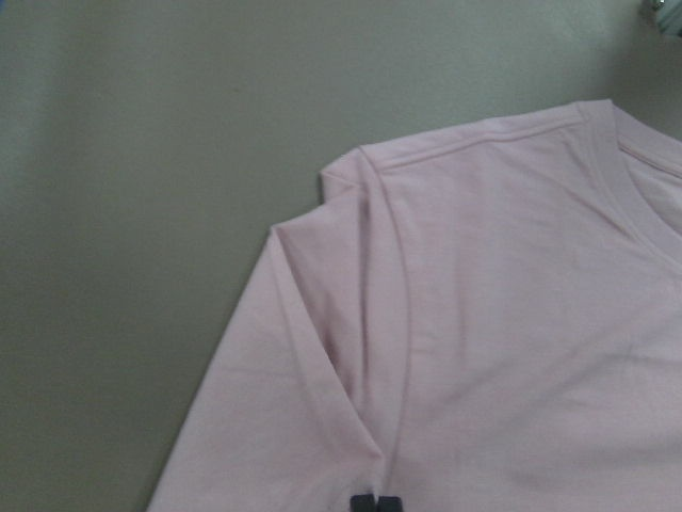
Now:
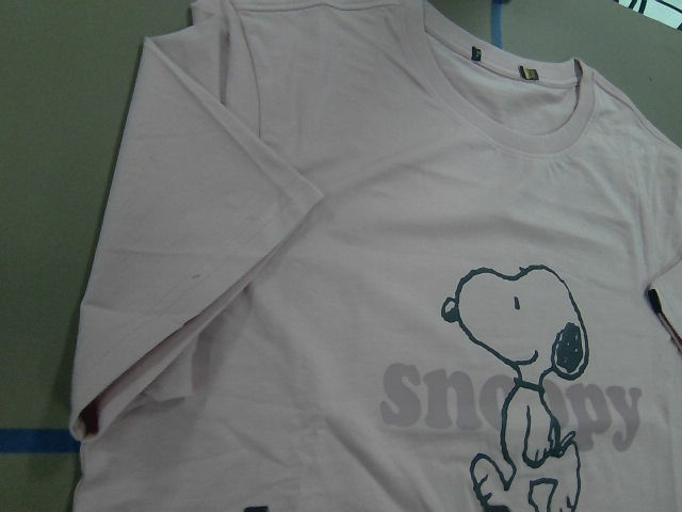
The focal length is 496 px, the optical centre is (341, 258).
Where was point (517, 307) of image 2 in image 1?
out of view
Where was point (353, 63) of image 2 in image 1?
[527, 214]
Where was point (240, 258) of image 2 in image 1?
out of view
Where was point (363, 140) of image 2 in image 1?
[549, 325]
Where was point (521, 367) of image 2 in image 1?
out of view
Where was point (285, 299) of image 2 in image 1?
out of view
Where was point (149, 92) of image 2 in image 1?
[274, 301]
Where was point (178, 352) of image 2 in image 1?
out of view
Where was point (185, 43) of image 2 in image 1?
[315, 225]
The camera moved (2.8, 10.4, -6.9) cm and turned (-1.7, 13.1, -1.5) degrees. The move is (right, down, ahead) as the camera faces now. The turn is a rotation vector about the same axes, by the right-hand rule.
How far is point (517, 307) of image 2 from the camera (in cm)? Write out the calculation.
In image 1: out of view, so can't triangulate
Depth by eye ≈ 34.0 cm
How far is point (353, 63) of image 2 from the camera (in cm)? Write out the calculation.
In image 1: (527, 214)
Lens distortion: small
Corrected for the turn = (527, 214) rotated by (1.7, -13.1, 1.5) degrees = (407, 205)
Shift in y = 205 − 63 = 142 px
Pixels from centre = 205 − 258 = -53 px
Depth = (focal length × move down − pixels from centre × move ahead) ÷ shift = (496 × 10.4 − (-53) × (-6.9)) ÷ 142 = (5158.4 − 365.7) ÷ 142 = 4792.7 ÷ 142 = 33.8 cm
